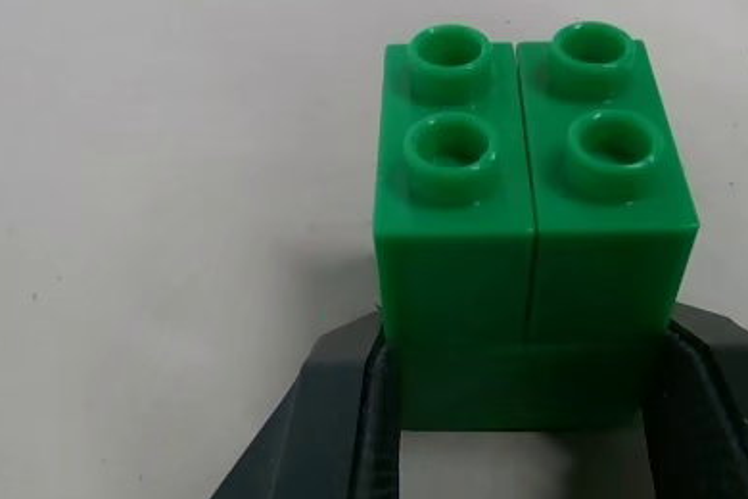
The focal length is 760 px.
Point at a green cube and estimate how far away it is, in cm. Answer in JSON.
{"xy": [524, 223], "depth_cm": 7.7}
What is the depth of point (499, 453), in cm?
9.4
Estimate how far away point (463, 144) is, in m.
0.085
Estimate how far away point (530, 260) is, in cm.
7.8
